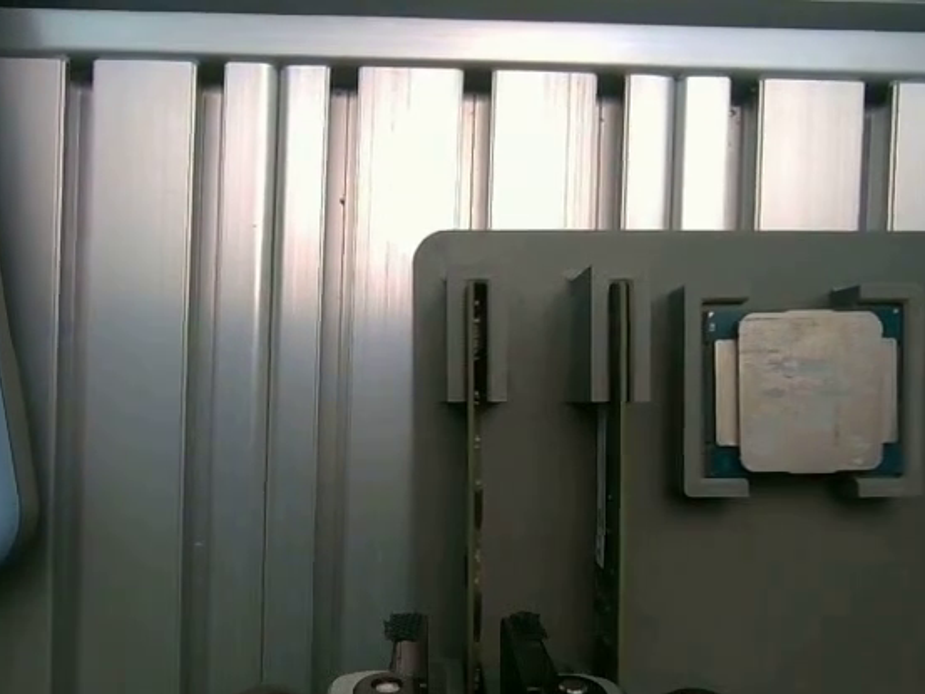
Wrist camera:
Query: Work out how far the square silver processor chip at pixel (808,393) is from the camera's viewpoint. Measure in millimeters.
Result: 174
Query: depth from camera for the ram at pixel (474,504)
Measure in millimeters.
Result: 169
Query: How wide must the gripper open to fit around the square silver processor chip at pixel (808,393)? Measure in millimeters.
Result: 43
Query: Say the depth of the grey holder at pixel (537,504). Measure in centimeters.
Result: 18.8
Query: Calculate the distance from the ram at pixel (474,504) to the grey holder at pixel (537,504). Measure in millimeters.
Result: 28
